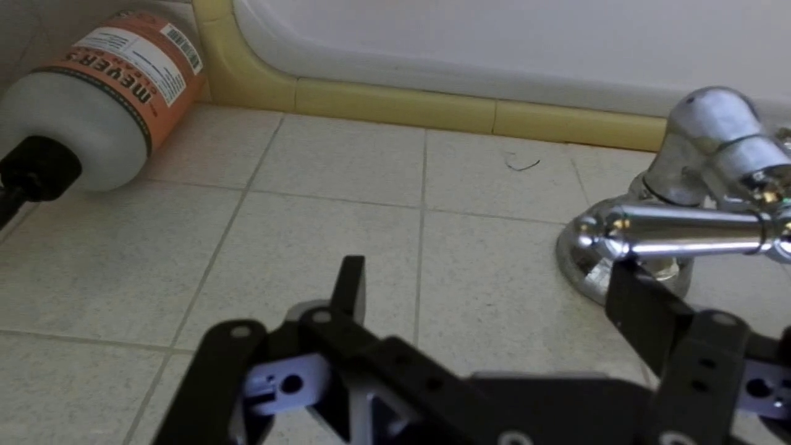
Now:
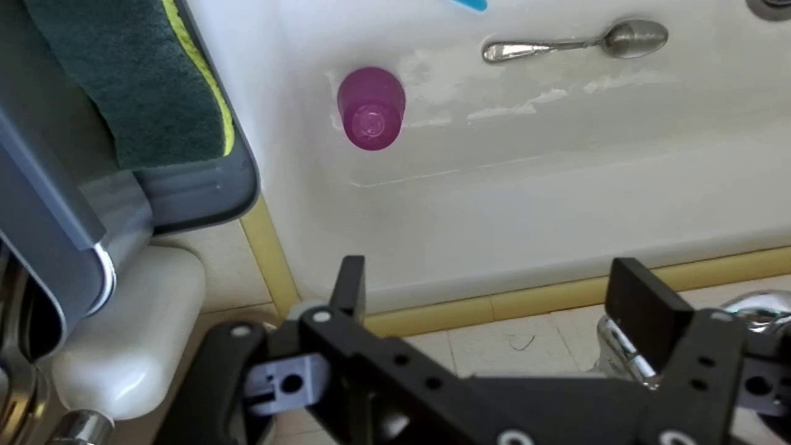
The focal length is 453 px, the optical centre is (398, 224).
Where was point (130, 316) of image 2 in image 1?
out of view
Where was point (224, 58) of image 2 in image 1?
out of view
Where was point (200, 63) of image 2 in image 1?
out of view
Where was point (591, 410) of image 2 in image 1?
on the gripper
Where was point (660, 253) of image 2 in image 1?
hidden
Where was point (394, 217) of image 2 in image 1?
out of view
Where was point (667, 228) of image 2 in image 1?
[754, 80]
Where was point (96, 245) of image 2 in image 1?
out of view
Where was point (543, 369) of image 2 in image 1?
[542, 197]
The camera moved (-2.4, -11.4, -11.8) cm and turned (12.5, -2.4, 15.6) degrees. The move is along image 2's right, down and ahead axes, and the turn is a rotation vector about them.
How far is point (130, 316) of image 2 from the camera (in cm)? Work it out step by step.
Same point in image 1: out of view, so can't triangulate
Estimated depth ≈ 31.8 cm
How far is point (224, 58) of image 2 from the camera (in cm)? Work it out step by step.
Same point in image 1: out of view, so can't triangulate
Estimated depth ≈ 34.6 cm
